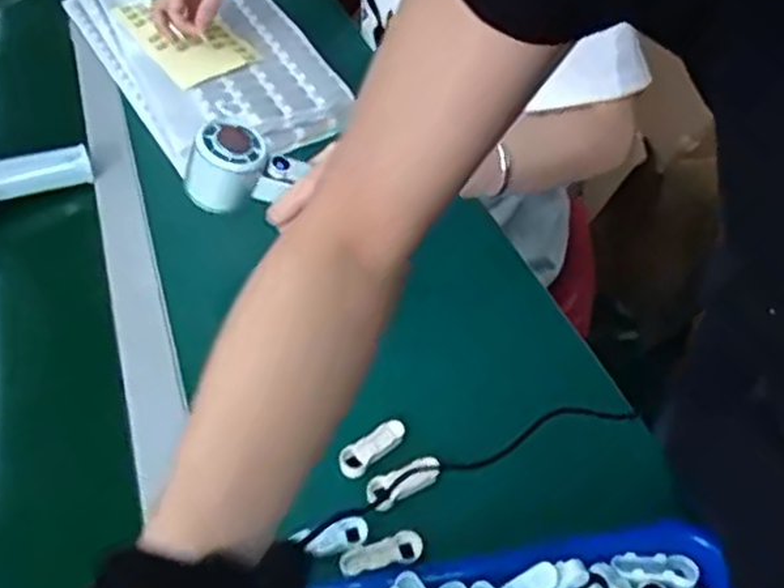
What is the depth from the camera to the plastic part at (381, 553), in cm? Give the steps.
Edges: (338, 560), (424, 545)
Physical size across the line of sight ≈ 5.3 cm
Size in pixels = √((424 − 338)² + (560 − 545)²) = 87 px
Focal length ≈ 810 px
Depth = focal length × physical size / size in pixels = 810 × 5.3 / 87 = 49.3 cm
